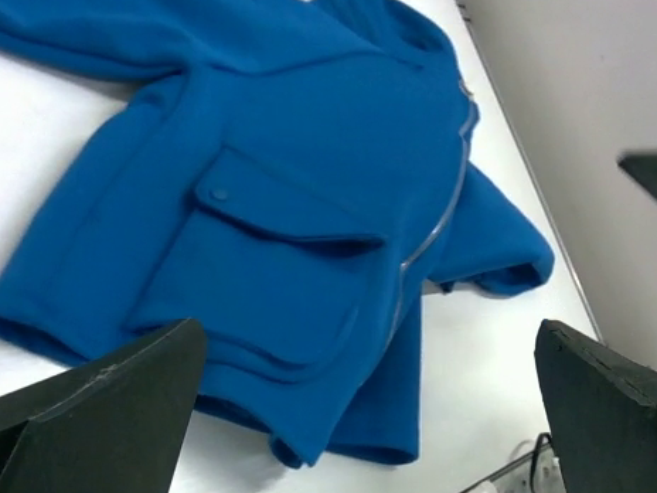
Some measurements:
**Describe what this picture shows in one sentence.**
A blue zip-up garment with a flap pocket lies rumpled on a white surface, with dark gripper fingers visible at the lower edges of the view.

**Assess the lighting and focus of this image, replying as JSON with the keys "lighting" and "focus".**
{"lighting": "bright", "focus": "slightly soft"}

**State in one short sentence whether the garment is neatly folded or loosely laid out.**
The garment is loosely laid out and rumpled.

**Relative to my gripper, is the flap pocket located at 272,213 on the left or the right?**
Left.

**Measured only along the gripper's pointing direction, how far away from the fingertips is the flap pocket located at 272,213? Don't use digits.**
Twenty-six centimetres.

